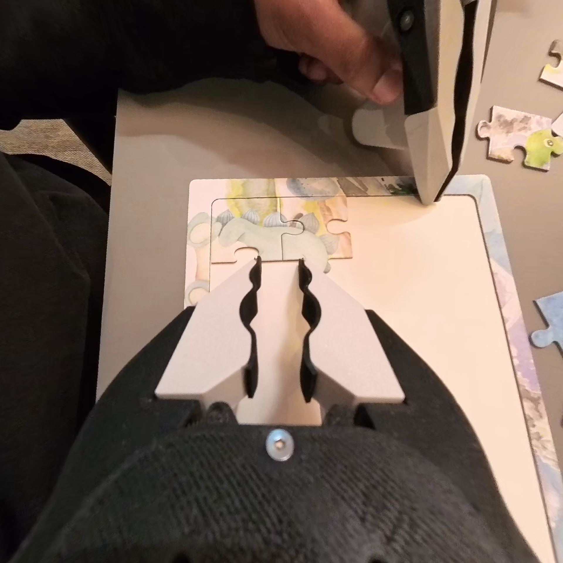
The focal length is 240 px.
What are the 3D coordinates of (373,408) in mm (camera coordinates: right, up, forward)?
(24, -32, 60)

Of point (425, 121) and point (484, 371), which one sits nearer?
point (425, 121)

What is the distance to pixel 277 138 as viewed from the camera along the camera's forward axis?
176 mm

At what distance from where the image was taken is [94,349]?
0.475 feet

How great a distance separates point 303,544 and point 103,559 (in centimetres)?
3.1

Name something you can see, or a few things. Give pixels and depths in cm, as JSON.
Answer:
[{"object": "bench", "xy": [152, 182], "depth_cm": 16.7}]

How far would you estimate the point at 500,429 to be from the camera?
139mm

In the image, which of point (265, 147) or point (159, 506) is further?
point (265, 147)

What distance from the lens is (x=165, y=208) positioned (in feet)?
0.534

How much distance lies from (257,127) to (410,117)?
0.106 meters

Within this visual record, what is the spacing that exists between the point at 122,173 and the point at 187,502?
0.196 m

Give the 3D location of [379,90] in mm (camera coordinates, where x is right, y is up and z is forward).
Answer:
(53, 103, 128)

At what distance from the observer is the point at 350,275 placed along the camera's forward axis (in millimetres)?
156

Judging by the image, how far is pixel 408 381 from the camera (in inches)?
2.63

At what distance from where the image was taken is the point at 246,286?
0.105 metres

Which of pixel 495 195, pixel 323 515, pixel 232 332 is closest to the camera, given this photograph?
pixel 323 515

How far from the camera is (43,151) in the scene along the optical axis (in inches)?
36.59

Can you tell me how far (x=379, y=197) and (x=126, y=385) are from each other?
0.176m
